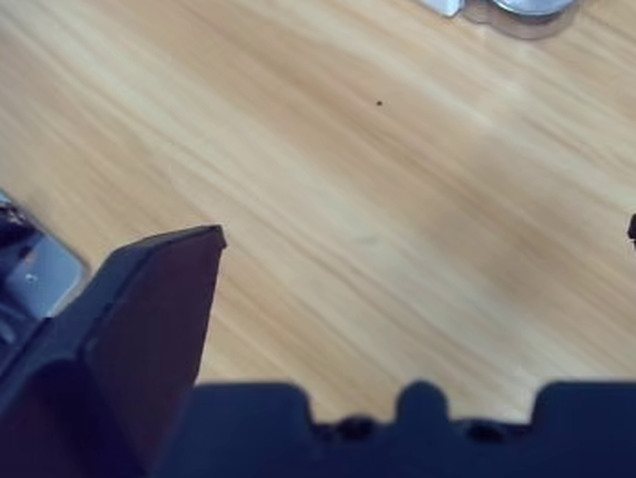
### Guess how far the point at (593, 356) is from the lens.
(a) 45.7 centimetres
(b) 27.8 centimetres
b

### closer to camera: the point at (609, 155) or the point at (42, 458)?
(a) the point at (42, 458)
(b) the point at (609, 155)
a

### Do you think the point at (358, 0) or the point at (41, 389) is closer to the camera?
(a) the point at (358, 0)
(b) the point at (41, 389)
b

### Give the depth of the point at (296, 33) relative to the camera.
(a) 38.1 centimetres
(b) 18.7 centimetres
a

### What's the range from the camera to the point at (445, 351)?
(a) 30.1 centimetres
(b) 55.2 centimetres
a

